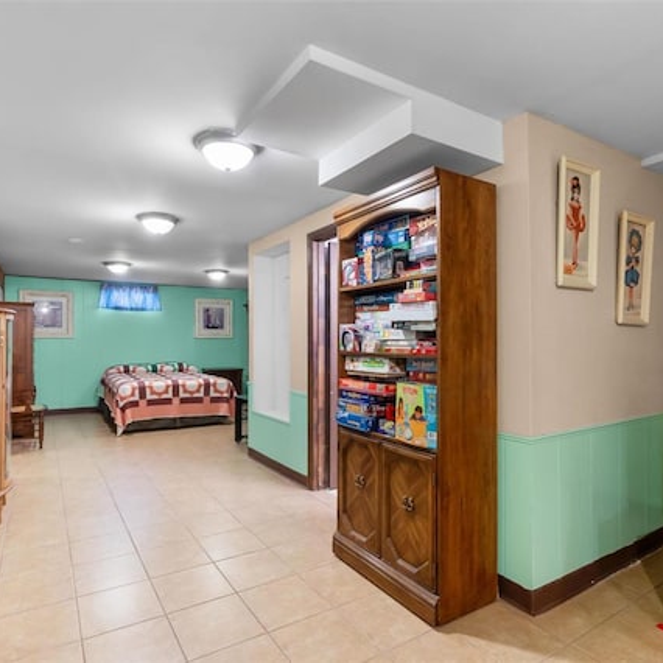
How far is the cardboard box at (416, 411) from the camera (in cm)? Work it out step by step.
Opposite edges: (418, 382), (415, 446)
Physical size ~ 32.7 cm
Size in the image = sqrt((418 - 415)**2 + (446 - 382)**2) = 64 px
Focal length ~ 460 px
Distance from the camera = focal length * physical size / size in the image = 460 * 32.7 / 64 = 235.0 cm
